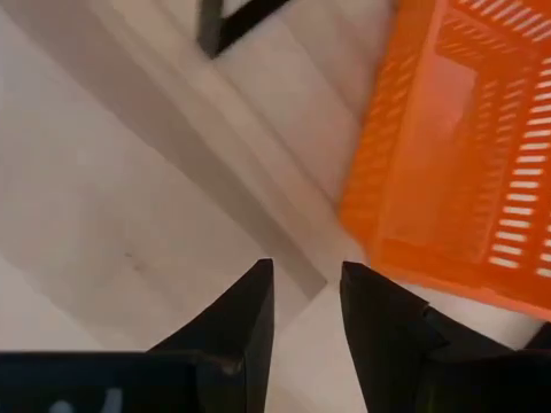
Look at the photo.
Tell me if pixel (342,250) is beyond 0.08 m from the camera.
Yep
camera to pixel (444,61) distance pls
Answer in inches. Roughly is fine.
Approximately 8 in
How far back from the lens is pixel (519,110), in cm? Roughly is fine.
Approximately 20 cm
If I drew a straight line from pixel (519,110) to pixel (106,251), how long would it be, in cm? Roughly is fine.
Approximately 22 cm
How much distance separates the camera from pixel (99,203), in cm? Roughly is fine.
Approximately 16 cm
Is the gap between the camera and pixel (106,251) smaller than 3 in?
Nope
